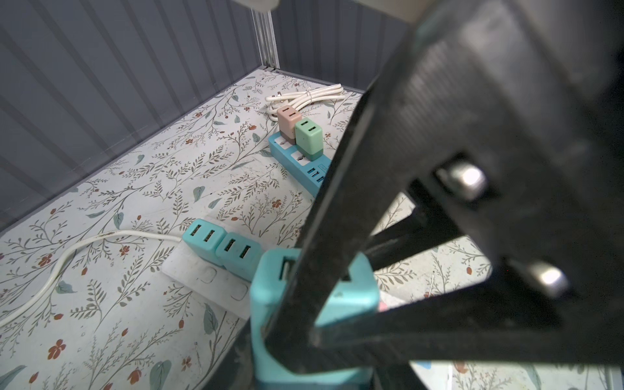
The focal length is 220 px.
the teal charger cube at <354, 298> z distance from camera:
0.06 m
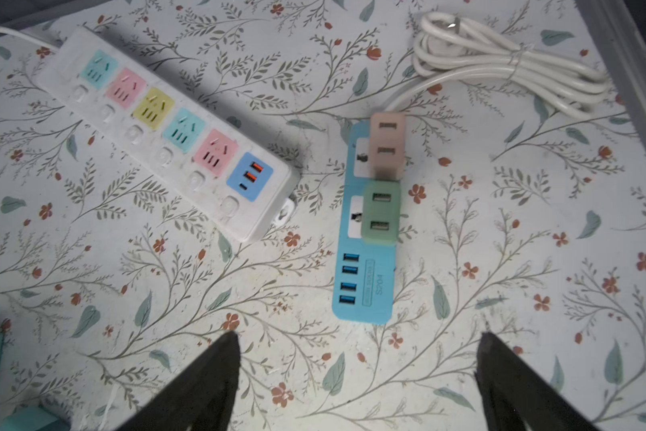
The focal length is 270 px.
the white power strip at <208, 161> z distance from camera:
0.25 m
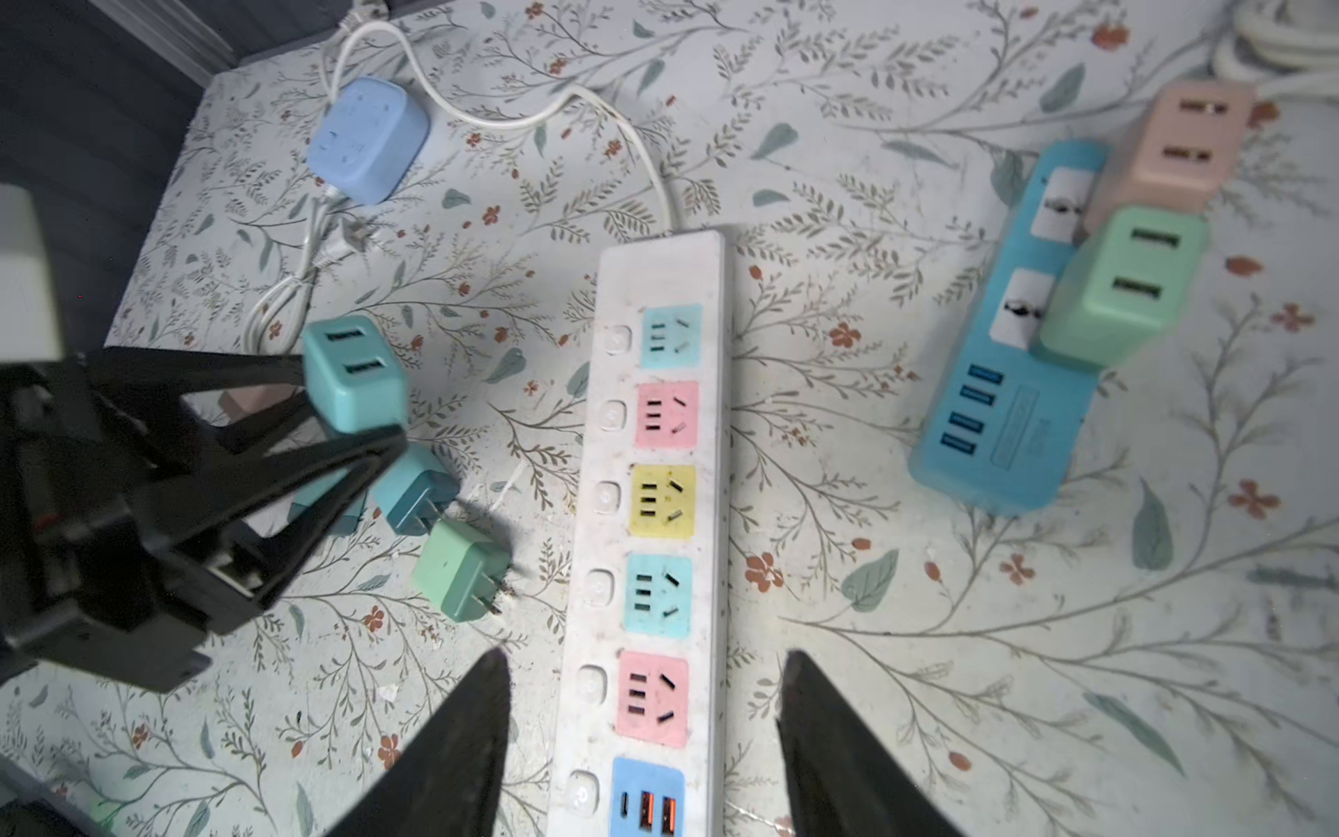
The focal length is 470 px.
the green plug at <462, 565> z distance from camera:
0.27 m
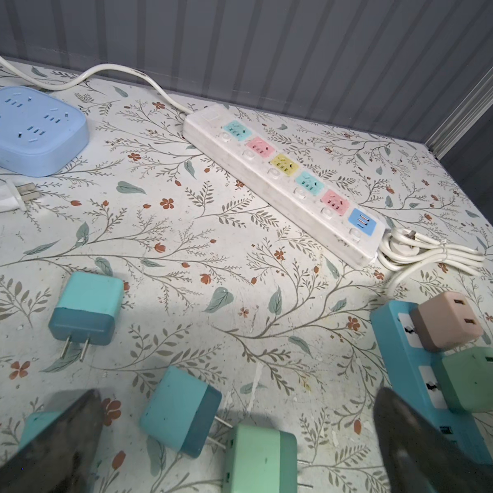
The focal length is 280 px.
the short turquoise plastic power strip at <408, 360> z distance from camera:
0.27 m
